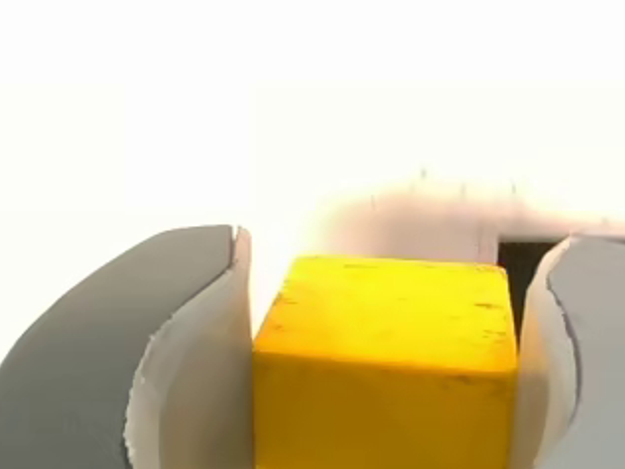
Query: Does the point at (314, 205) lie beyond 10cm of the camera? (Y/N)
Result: Y
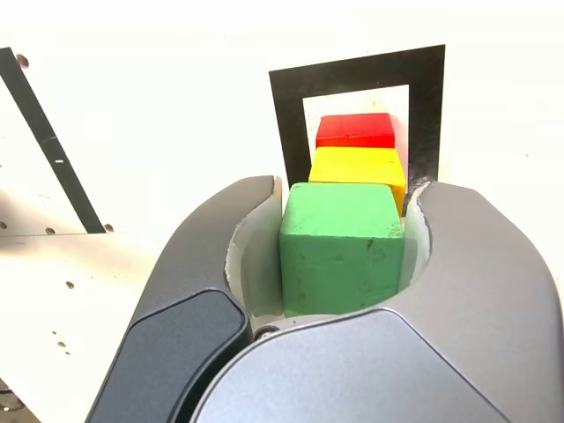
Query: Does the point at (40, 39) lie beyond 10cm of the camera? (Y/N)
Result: Y
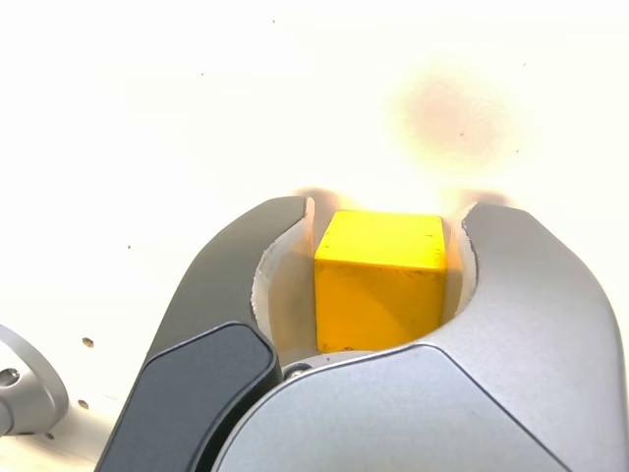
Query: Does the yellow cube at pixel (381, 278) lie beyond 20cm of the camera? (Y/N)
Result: N
